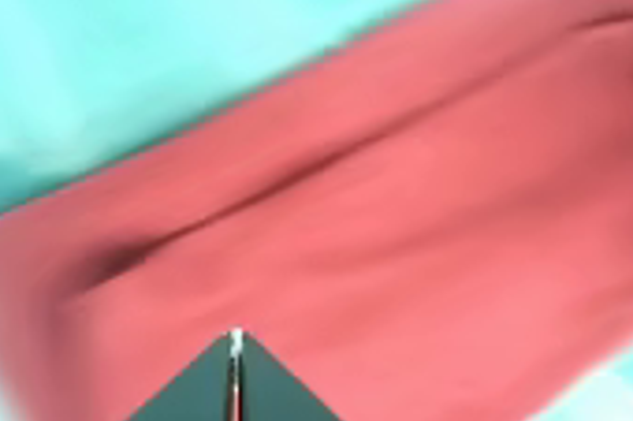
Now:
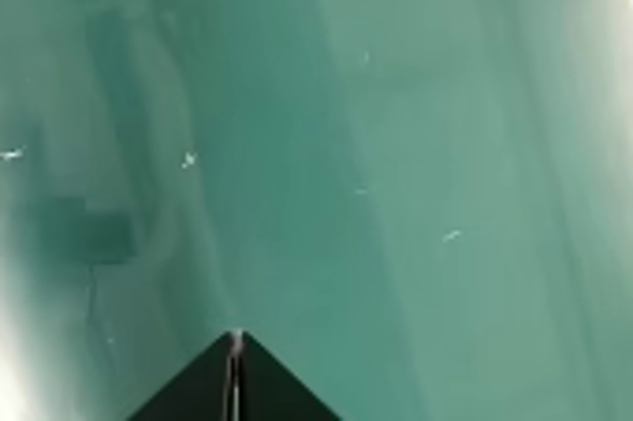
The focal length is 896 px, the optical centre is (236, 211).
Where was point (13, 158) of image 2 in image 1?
out of view
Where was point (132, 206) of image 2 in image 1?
out of view
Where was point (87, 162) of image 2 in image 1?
out of view
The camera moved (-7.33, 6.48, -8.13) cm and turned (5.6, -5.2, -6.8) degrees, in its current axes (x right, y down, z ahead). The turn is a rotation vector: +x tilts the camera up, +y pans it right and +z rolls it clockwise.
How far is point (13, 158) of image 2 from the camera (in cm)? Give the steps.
In image 1: out of view, so can't triangulate
Estimated depth ≈ 39.1 cm
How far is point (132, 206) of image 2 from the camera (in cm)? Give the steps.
In image 1: out of view, so can't triangulate
Estimated depth ≈ 40.4 cm
